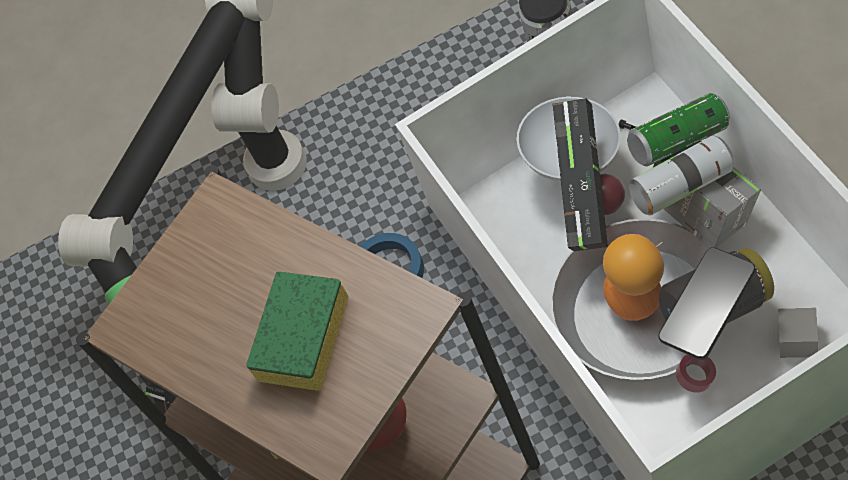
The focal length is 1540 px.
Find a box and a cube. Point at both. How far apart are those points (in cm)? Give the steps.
Box: at (580, 175), depth ~ 203.6 cm
Cube: at (798, 332), depth ~ 198.0 cm
Gap in the image plane ~ 34.1 cm
Depth gap = 203.6 - 198.0 = 5.6 cm
Total distance = sqrt(gap in the image plane**2 + depth gap**2) = sqrt(34.1**2 + 5.6**2) = 34.6 cm
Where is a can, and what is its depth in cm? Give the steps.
Position in the image: (678, 129)
Edge pixels: (630, 152), (726, 107)
Size in the image = sqrt((726 - 630)**2 + (152 - 107)**2) = 106 px
True size ~ 14.1 cm
Distance from the camera = focal length * true size / size in the image = 1540 * 14.1 / 106 = 204.8 cm
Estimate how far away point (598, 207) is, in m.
2.023
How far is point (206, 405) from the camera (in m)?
1.620
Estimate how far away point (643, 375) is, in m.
2.019
